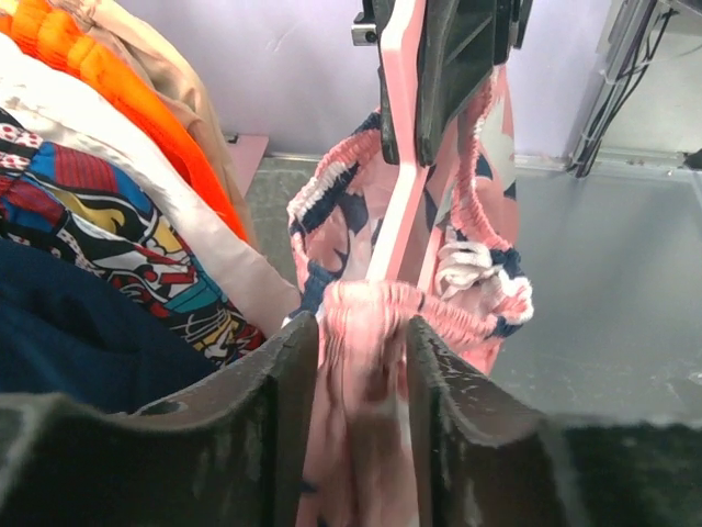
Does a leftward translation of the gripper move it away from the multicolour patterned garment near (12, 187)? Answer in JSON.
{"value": false}
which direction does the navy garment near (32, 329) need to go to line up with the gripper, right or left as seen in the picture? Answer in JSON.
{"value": "right"}
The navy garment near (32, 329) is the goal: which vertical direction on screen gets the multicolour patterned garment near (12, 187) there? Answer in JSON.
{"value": "down"}
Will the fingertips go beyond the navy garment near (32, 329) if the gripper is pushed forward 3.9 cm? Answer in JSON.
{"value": false}
